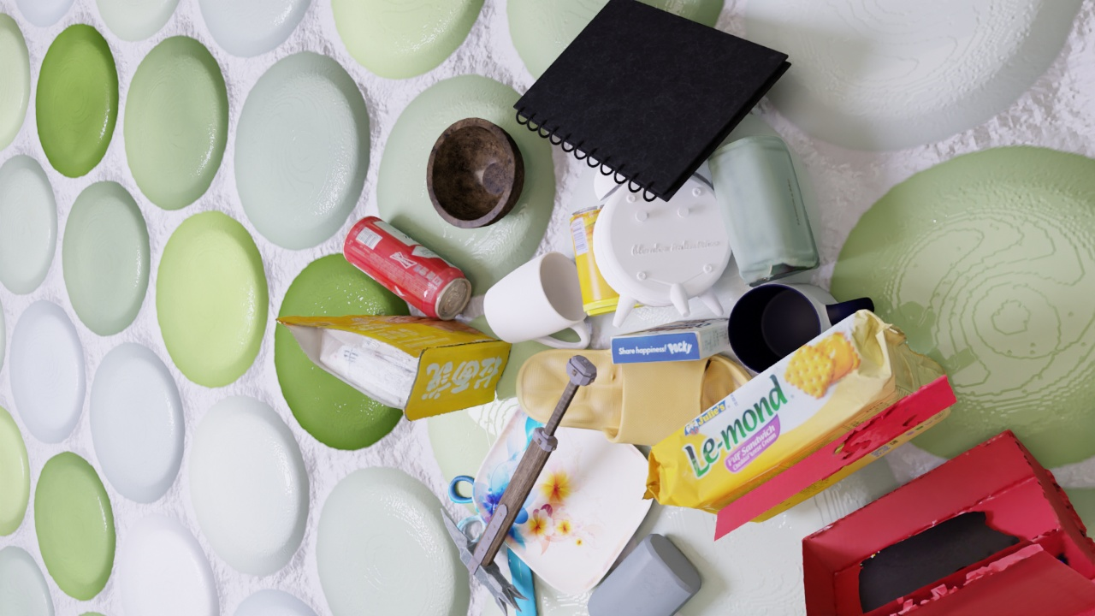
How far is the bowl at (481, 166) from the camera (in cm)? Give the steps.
Edges: (475, 117), (475, 228)
True size ≈ 12.5 cm
Size in pixels = 228 − 117 = 111 px
Focal length ≈ 780 px
Depth = focal length × true size / size in pixels = 780 × 12.5 / 111 = 87.8 cm
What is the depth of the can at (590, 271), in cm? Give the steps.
Edges: (584, 209), (603, 314)
True size ≈ 11.0 cm
Size in pixels = √((603 − 584)² + (314 − 209)²) = 107 px
Depth = focal length × true size / size in pixels = 780 × 11.0 / 107 = 80.2 cm
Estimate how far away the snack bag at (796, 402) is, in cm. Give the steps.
Edges: (665, 505), (918, 353)
True size ≈ 24.8 cm
Size in pixels = √((918 − 665)² + (505 − 353)²) = 295 px
Depth = focal length × true size / size in pixels = 780 × 24.8 / 295 = 65.6 cm
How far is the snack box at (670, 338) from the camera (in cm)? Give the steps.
Edges: (611, 345), (728, 337)
True size ≈ 10.7 cm
Size in pixels = √((728 − 611)² + (345 − 337)²) = 117 px
Depth = focal length × true size / size in pixels = 780 × 10.7 / 117 = 71.3 cm
